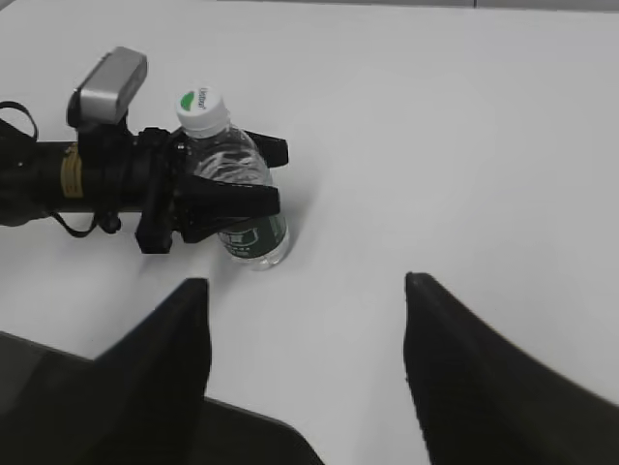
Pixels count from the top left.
Input: What's the range from the camera to the spot at pixel column 435, row 51? Write numbers in words.
Output: six hundred five millimetres
Input: Has the dark green label got more than 910 millimetres of space between it and the camera? Yes or no?
Output: no
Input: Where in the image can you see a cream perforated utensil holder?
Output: not in view
Input: Is the spot at pixel column 521, row 52 or is the spot at pixel column 532, row 307 the farther one from the camera?
Output: the spot at pixel column 521, row 52
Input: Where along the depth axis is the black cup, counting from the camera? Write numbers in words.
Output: can't see any black cup
